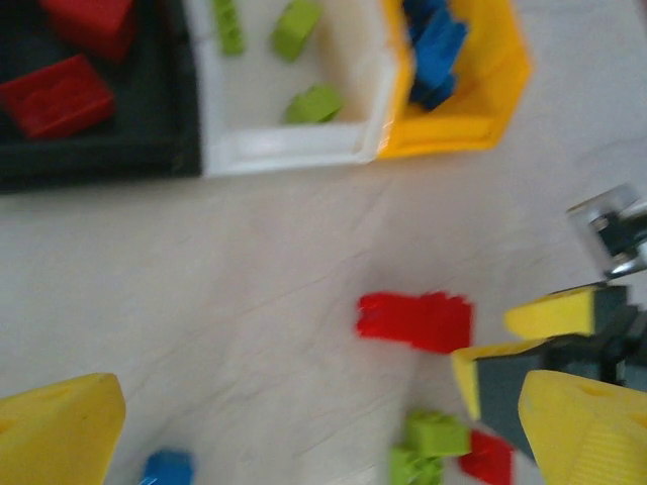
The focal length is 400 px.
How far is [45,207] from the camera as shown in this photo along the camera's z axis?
234 millimetres

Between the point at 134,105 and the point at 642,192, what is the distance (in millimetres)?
516

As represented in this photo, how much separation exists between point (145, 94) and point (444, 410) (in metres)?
0.313

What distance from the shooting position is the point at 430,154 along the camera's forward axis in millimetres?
344

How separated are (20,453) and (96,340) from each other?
0.188m

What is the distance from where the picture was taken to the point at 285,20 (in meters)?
0.280

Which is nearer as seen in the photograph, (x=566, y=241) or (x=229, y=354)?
(x=229, y=354)

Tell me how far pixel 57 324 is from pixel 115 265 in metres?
0.045

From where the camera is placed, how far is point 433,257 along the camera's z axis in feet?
1.063

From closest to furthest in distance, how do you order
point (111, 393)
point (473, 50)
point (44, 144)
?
1. point (111, 393)
2. point (44, 144)
3. point (473, 50)

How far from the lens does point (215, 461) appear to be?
9.43 inches

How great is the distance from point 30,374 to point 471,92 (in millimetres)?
372

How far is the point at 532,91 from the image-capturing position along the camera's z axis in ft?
1.337

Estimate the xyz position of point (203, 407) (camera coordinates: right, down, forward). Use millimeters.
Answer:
(-70, 101, 243)

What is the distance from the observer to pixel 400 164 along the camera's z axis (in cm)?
33.1

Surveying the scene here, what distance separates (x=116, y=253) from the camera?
0.243 metres

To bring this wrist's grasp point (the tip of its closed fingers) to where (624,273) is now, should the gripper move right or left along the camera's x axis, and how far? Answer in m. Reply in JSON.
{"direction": "right", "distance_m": 0.145}

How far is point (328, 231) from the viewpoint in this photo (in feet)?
0.970

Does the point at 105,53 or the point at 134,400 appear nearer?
the point at 134,400

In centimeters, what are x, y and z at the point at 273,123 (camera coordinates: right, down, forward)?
(-3.3, -8.9, 29.5)

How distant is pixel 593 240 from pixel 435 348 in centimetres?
12.3

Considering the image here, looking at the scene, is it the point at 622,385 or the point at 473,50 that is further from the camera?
the point at 473,50

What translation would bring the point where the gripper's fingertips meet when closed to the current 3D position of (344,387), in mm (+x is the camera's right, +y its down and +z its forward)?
(18, 65, 184)

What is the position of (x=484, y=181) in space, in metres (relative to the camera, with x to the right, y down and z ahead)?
(0.152, -0.057, 0.360)

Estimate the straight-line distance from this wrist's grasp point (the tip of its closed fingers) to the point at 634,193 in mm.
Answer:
177

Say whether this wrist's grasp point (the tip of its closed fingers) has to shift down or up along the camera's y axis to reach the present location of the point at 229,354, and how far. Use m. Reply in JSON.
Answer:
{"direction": "down", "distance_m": 0.036}

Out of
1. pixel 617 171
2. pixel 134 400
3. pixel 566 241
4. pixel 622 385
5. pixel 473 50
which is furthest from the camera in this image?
pixel 617 171
